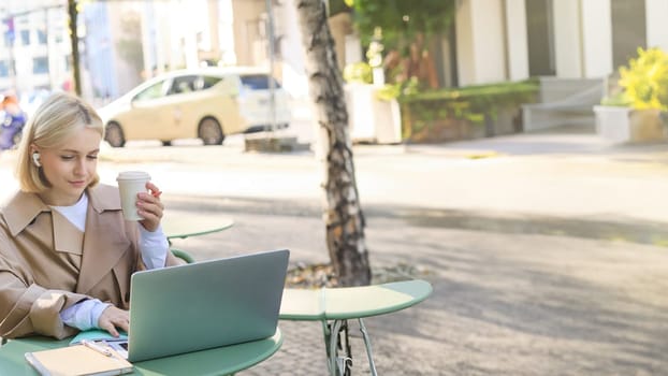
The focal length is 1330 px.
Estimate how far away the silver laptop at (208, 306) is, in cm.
301.2
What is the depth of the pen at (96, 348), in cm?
306.8
